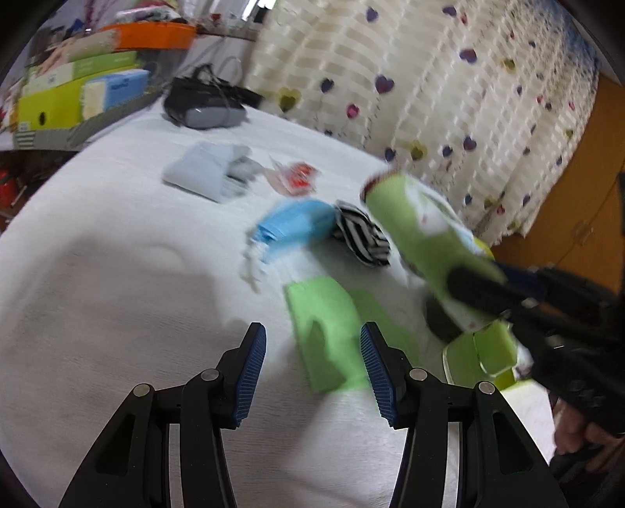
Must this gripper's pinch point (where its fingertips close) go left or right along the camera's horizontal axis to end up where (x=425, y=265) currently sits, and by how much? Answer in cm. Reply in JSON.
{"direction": "right", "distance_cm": 6.3}

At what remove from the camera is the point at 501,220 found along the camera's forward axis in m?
0.839

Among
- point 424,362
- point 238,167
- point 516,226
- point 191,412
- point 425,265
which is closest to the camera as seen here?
point 191,412

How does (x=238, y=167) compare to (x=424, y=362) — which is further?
(x=238, y=167)

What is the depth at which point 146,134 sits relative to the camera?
0.246 meters

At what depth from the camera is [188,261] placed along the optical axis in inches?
6.16

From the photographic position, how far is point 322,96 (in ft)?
1.788

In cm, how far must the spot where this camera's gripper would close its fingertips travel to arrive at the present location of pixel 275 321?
3.4

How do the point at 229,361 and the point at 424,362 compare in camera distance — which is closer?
the point at 229,361

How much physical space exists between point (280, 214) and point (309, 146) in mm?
289

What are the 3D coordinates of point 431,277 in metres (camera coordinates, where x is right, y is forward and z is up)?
(0.067, 0.123, -0.007)

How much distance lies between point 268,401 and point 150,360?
0.070m

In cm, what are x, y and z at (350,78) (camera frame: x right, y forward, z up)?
(10.9, 52.1, 52.6)

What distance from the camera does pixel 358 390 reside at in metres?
0.143

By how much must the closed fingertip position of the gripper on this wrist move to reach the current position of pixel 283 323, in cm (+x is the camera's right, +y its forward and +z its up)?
(-1.9, 2.6, -0.4)

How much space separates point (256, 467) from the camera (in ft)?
0.290

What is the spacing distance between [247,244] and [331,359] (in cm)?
11.0

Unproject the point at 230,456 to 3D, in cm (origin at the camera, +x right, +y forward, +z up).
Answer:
(-4.1, 8.8, -9.7)

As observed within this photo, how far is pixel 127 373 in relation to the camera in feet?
0.301

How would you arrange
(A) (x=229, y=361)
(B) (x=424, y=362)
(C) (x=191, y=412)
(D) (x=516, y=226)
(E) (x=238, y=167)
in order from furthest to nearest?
(D) (x=516, y=226) → (E) (x=238, y=167) → (B) (x=424, y=362) → (A) (x=229, y=361) → (C) (x=191, y=412)

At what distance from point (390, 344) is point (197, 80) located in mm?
433

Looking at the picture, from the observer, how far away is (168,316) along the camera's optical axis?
0.125m

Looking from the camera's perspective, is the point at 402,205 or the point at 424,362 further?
the point at 424,362

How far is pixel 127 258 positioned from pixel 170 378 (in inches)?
3.57

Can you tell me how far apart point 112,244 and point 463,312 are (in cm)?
23.6

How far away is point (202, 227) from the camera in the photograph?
18.3cm

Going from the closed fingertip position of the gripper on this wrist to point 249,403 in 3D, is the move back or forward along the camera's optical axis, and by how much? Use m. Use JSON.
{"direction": "back", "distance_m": 0.053}
